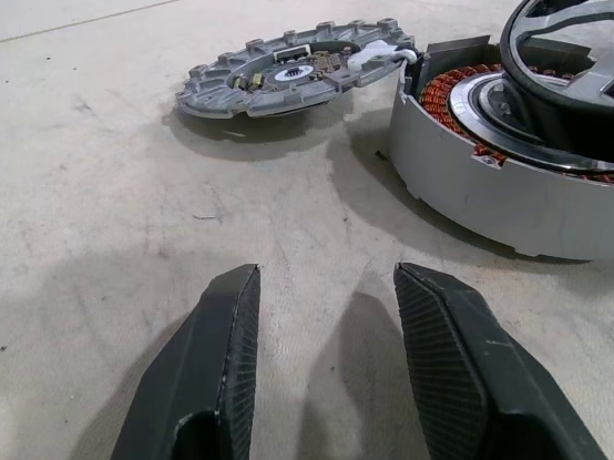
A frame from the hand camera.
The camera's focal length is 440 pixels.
The camera depth at pixel (214, 410) is 7 cm.
A straight line from pixel (340, 135) to pixel (429, 8) would be 14 cm long.
Of pixel (2, 75) and pixel (429, 8), the one in front from the camera's view is pixel (2, 75).
